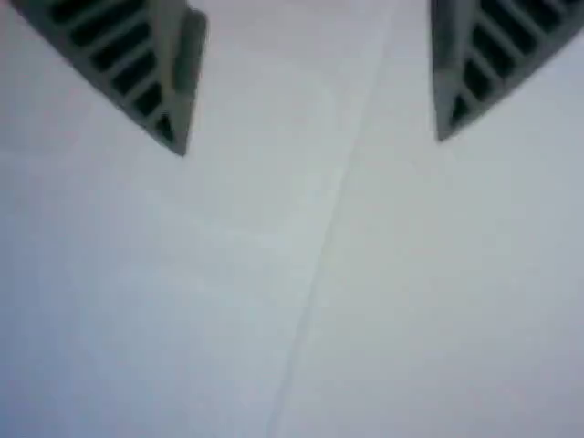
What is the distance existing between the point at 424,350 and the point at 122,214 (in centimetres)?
21.1

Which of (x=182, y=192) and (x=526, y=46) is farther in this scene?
(x=182, y=192)

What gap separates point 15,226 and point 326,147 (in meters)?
0.205

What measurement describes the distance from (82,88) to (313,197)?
16.2 cm

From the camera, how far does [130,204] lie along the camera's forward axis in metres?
0.266

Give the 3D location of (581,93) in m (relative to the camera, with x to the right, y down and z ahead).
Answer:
(0.187, -0.075, 0.258)

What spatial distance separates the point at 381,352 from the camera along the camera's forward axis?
0.265 meters

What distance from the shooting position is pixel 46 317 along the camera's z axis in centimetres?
26.9

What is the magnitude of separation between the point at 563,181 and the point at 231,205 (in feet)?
0.683

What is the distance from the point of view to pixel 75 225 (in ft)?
0.876

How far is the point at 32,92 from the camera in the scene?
26.5cm

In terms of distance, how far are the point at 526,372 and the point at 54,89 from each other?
1.143ft

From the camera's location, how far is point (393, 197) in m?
0.261

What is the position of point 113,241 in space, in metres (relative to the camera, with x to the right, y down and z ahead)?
(-0.108, 0.018, 0.267)

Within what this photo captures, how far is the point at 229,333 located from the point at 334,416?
0.086m

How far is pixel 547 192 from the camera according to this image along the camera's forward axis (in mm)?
260

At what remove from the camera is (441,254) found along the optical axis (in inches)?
10.31

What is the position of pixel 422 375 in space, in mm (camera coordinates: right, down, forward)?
(89, 103, 265)

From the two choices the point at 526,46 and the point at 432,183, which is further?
the point at 432,183

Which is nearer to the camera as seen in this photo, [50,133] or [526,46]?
[526,46]

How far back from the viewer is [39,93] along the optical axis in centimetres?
26.5
